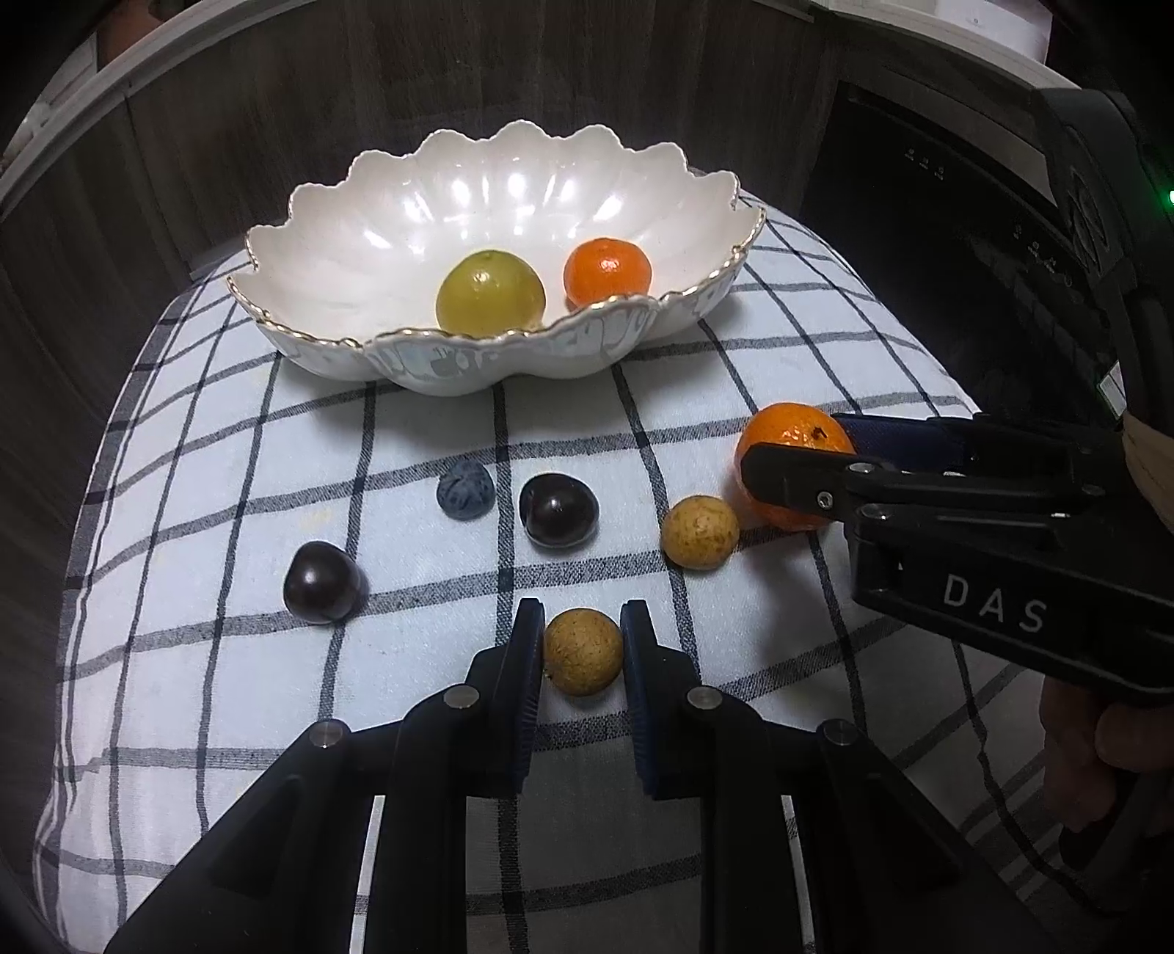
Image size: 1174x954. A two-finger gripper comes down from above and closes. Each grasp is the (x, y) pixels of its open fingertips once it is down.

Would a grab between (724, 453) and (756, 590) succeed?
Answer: No

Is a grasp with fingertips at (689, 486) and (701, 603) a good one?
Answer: Yes

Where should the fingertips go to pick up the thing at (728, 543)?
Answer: [[638, 508], [753, 574]]

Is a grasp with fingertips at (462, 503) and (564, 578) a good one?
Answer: No

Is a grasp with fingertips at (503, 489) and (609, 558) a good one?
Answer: Yes

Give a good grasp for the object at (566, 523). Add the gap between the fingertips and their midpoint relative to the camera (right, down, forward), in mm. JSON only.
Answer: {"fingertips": [[489, 519], [626, 518]], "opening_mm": 49, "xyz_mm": [-8, 7, 160]}

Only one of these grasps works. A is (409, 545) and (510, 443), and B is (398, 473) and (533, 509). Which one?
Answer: A

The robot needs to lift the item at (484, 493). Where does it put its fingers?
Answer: [[408, 536], [517, 453]]

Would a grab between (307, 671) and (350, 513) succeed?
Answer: Yes

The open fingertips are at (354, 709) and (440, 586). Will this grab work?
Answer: No

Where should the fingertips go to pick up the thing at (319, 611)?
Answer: [[290, 649], [372, 539]]

